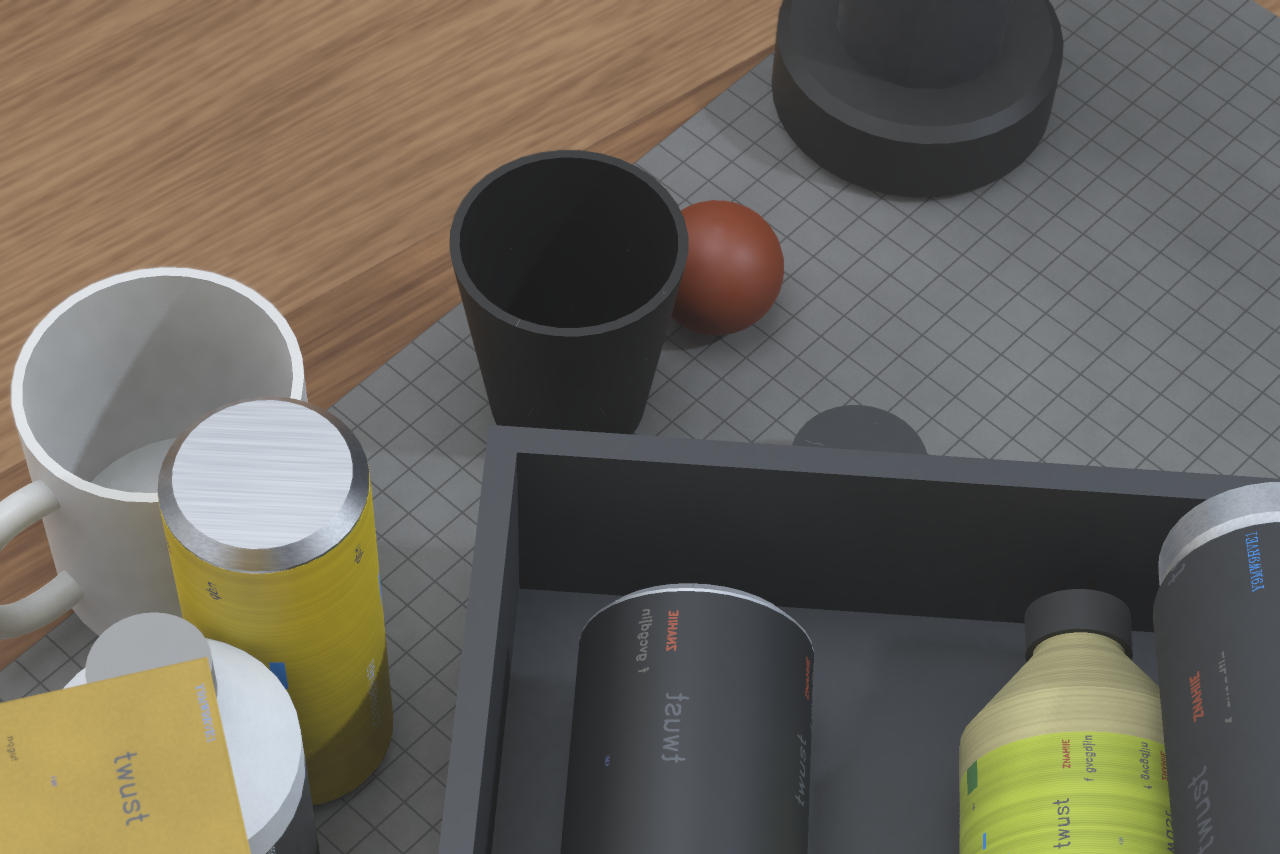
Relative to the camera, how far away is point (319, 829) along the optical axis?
2.562 feet

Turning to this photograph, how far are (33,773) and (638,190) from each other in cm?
32.4

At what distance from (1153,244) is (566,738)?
0.883ft

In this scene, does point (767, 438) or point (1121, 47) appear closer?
point (767, 438)

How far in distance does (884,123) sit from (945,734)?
21.0 centimetres

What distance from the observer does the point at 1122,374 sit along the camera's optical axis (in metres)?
0.881

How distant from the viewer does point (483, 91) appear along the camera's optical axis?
2.101 m

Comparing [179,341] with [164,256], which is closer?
[179,341]

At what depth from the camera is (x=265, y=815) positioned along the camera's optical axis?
0.678 m

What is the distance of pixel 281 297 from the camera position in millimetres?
1982

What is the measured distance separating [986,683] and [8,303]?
1.298 metres

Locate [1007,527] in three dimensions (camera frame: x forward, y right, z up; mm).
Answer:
(781, 104, -28)

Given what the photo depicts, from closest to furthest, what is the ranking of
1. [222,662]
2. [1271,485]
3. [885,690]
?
[222,662] < [1271,485] < [885,690]

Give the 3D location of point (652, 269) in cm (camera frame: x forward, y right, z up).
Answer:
(83.5, 0.4, 4.8)

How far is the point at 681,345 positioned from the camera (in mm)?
883

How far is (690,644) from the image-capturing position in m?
0.739

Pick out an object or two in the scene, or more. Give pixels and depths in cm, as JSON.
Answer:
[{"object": "cup", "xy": [568, 274], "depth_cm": 85.8}, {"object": "can", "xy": [287, 569], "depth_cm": 67.8}]

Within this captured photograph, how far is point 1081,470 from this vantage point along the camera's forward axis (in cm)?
76.8
